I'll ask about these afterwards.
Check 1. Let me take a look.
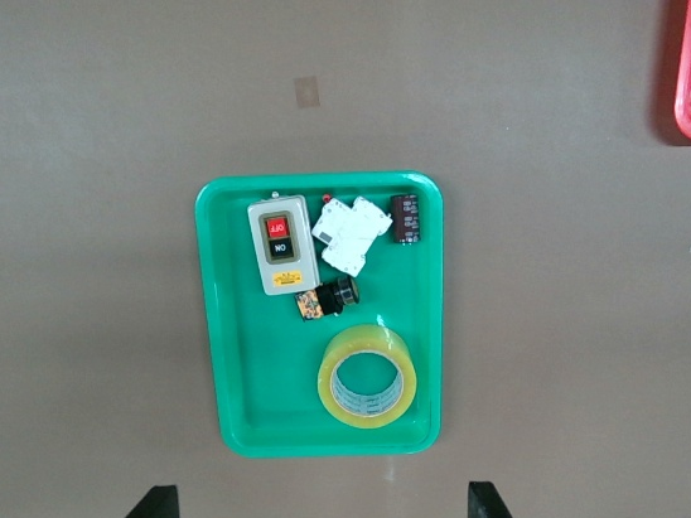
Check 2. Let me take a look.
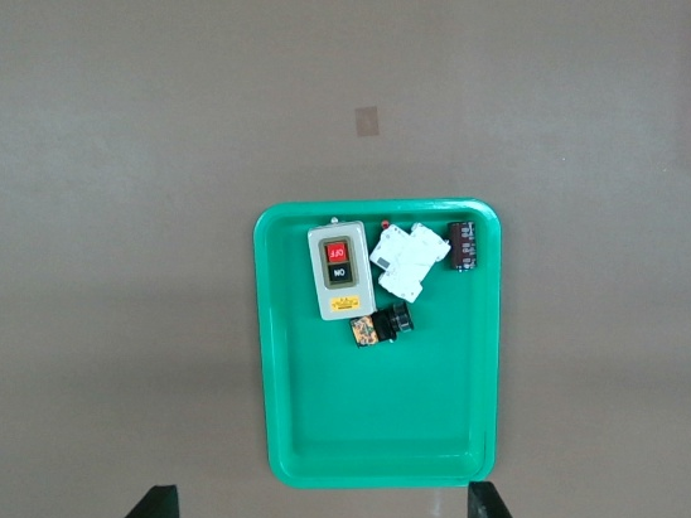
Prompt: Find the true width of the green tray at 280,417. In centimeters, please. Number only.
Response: 26.3

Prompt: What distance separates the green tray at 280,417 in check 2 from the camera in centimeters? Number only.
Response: 56.7

